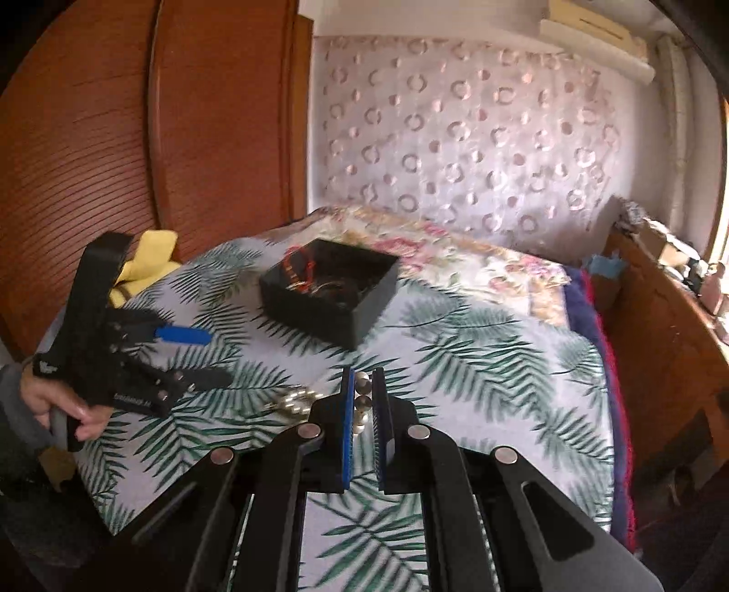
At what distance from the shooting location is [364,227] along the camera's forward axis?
4.422 feet

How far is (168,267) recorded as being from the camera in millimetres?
624

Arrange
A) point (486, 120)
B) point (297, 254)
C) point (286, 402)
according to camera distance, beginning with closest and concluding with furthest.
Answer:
1. point (286, 402)
2. point (297, 254)
3. point (486, 120)

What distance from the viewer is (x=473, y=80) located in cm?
134.2

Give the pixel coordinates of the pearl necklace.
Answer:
[362,403]

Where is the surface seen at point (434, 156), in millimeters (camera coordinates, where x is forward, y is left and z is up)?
(1791, -517, 1096)

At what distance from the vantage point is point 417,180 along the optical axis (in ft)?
6.374

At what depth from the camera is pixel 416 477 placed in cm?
6.7

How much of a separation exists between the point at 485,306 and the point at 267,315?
29.0 cm

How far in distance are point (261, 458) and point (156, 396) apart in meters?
0.124

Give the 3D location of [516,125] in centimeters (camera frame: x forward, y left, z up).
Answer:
(139.8, -104.0, 124.0)

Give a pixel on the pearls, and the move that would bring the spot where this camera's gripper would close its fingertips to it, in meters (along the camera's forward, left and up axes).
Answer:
(296, 403), offset (0.105, 0.060, -0.049)

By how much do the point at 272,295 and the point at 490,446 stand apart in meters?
0.270

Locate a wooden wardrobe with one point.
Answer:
(137,114)

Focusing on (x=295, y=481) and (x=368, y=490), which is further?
(x=368, y=490)

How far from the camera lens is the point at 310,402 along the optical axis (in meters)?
0.234

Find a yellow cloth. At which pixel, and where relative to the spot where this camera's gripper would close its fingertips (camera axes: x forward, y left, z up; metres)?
(146,260), offset (0.420, 0.553, 0.156)

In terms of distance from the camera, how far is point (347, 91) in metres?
1.734

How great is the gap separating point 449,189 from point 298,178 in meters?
1.232

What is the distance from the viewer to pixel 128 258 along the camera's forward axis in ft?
2.298

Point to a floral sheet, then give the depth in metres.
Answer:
(479,260), 1.165 metres

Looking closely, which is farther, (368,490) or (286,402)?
(286,402)
